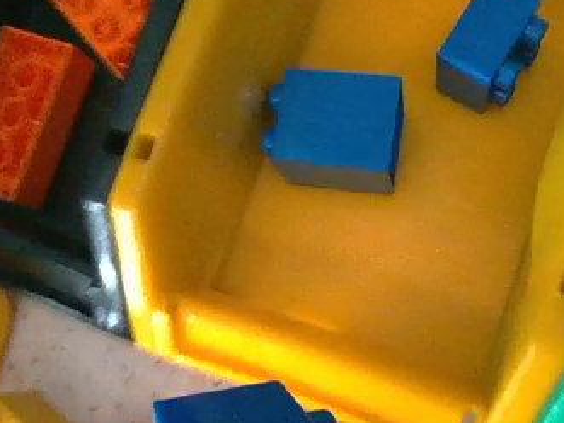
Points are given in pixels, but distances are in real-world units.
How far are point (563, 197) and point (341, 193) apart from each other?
9.3 centimetres

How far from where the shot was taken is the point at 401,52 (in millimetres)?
248

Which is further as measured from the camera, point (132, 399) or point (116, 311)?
point (132, 399)

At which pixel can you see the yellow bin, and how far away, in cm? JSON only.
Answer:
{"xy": [302, 350], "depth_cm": 19.2}

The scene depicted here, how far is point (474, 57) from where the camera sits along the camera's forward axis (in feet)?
0.693

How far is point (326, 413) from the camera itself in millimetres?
92

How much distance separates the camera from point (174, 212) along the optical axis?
0.636ft

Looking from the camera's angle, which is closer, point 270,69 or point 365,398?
point 365,398

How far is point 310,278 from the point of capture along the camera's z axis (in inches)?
9.37

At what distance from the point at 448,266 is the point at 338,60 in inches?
3.42

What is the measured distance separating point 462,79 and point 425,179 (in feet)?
0.123

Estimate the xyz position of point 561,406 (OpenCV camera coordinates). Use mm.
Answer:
(66, 46, 155)

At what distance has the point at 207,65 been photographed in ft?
0.611

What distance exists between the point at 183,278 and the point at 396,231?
0.077 meters

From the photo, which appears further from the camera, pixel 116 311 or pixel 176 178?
pixel 116 311

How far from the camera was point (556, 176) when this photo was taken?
179 millimetres

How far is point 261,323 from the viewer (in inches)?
7.83

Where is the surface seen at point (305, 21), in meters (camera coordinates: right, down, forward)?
(0.009, -0.069, 0.249)
